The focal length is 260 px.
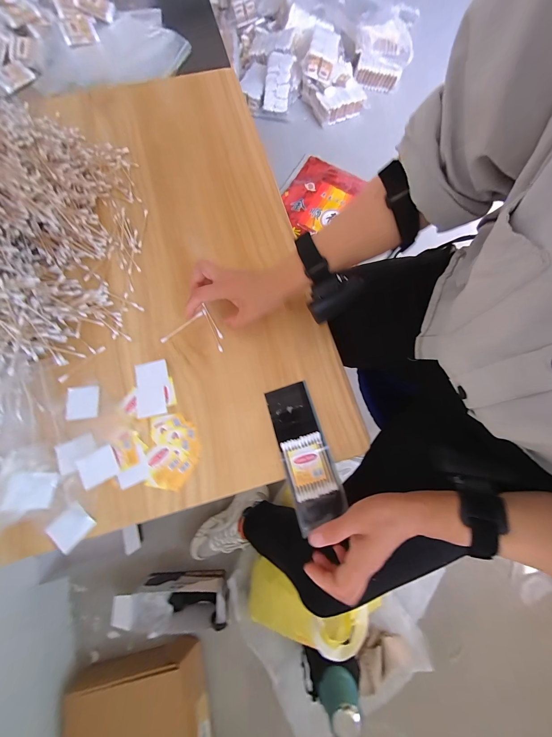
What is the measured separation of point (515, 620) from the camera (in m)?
1.02

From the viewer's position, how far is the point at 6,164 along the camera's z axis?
0.34 m

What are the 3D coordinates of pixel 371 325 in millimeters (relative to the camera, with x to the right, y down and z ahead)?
(150, -68, 411)

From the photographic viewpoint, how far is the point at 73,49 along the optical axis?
63.7 centimetres

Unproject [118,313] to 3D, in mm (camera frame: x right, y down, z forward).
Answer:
(-233, -81, 385)

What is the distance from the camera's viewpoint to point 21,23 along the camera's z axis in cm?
63.5

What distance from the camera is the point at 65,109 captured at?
1.668ft

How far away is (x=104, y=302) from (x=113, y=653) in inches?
37.73

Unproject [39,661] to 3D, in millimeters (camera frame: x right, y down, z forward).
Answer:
(-908, 1121, 1002)

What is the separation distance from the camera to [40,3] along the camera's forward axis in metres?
0.65

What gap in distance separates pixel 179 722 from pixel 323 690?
25.09 inches

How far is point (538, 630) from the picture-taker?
3.284 ft

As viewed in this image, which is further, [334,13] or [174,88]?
[334,13]

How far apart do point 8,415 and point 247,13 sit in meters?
2.11

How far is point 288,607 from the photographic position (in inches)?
20.88

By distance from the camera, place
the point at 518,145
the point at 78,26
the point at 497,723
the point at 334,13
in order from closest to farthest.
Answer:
the point at 518,145, the point at 78,26, the point at 497,723, the point at 334,13

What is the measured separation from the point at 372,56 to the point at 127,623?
7.646 feet

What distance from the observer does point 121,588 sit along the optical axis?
2.484ft

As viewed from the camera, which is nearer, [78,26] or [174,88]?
[174,88]

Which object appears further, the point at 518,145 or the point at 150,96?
the point at 150,96

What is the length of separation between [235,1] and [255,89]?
0.53 meters

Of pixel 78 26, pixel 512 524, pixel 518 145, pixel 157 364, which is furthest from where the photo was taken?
pixel 78 26

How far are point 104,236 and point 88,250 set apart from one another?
0.115 feet
